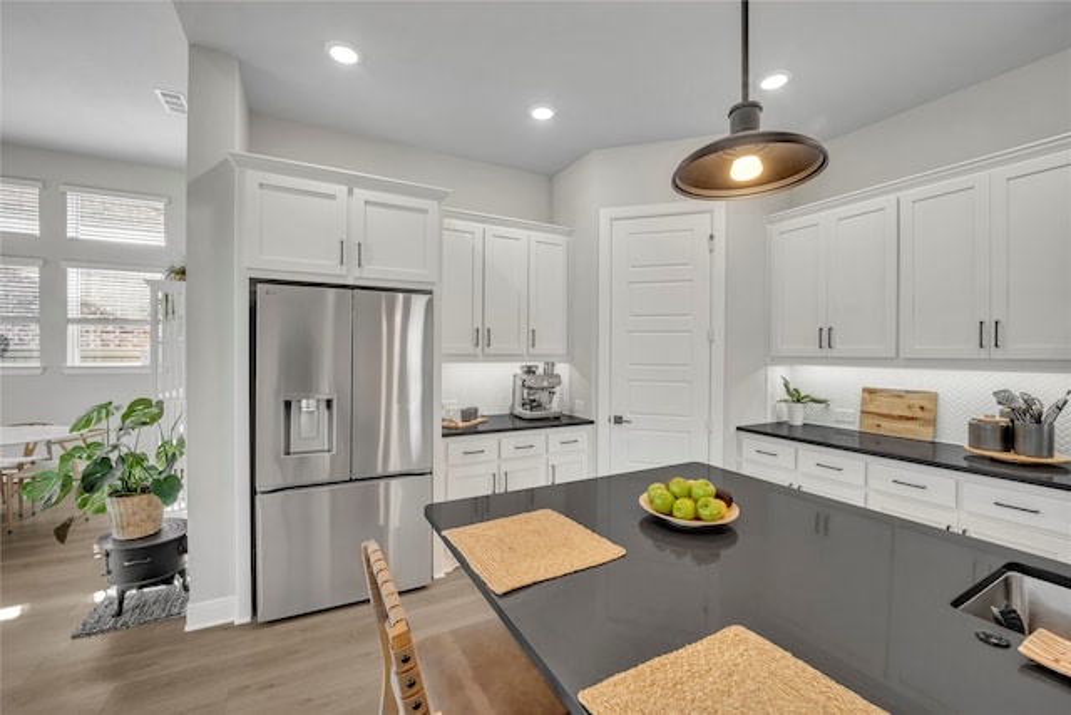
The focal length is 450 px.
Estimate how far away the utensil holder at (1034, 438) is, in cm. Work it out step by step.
Edge pixels: (1013, 440), (1055, 439)
Physical span ~ 20.4 cm
Span in pixels = sqrt((1055 - 1013)**2 + (440 - 439)**2) = 42 px
Distance = focal length * physical span / span in pixels = 450 * 20.4 / 42 = 218.6 cm
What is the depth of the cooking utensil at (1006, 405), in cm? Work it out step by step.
Edge pixels: (995, 400), (1023, 400)
Physical span ~ 14.6 cm
Span in pixels = 1023 - 995 = 28 px
Distance = focal length * physical span / span in pixels = 450 * 14.6 / 28 = 234.6 cm
